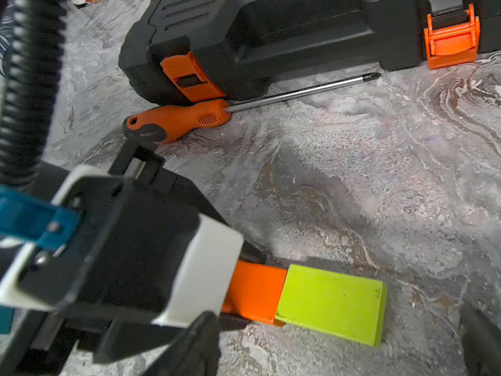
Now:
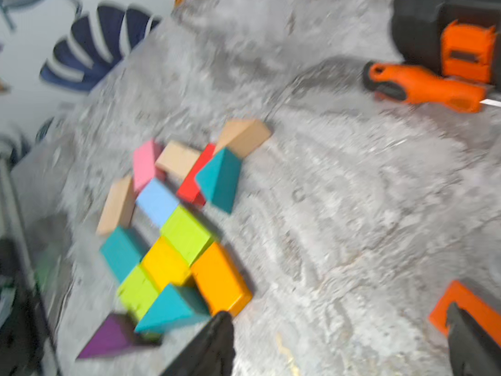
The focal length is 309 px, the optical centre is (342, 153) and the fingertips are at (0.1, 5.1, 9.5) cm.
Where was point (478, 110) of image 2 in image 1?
[227, 119]
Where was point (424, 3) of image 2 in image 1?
[136, 52]
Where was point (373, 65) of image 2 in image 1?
[128, 119]
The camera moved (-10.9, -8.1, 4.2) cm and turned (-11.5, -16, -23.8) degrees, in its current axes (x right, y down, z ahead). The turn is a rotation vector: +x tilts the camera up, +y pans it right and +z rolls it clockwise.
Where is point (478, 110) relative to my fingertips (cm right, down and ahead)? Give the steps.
In image 1: (227, 119)
Lens distortion: small
Without the rotation = (227, 119) rotated by (11.5, 16, 23.8) degrees = (348, 32)
Parallax in x = 348 - 478 = -130 px
Pixels from centre = 348 - 342 = 6 px
Depth = (focal length × move right - pixels from centre × move ahead) / parallax = (309 × (-10.9) - 6 × 4.2) / (-130) = (-3368.1 - 25.2) / (-130) = -3393.3 / (-130) = 26.1 cm
Right of the camera ≈ 11.5 cm
Down from the camera ≈ -3.4 cm
Offset = (right, down, depth) - fingertips = (11.5, -3.4, 26.1) - (0.1, 5.1, 9.5) = (11.4, -8.5, 16.6) cm
Between the fingers? no
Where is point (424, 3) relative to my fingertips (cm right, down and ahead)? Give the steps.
In image 1: (136, 52)
Lens distortion: small
Without the rotation = (136, 52) rotated by (11.5, 16, 23.8) degrees = (294, -64)
Parallax in x = 294 - 424 = -130 px
Pixels from centre = 294 - 342 = -48 px
Depth = (focal length × move right - pixels from centre × move ahead) / parallax = (309 × (-10.9) - (-48) × 4.2) / (-130) = (-3368.1 - (-201.6)) / (-130) = -3166.5 / (-130) = 24.4 cm
Right of the camera ≈ 6.5 cm
Down from the camera ≈ -11.0 cm
Offset = (right, down, depth) - fingertips = (6.5, -11.0, 24.4) - (0.1, 5.1, 9.5) = (6.4, -16.1, 14.9) cm
Between the fingers? no
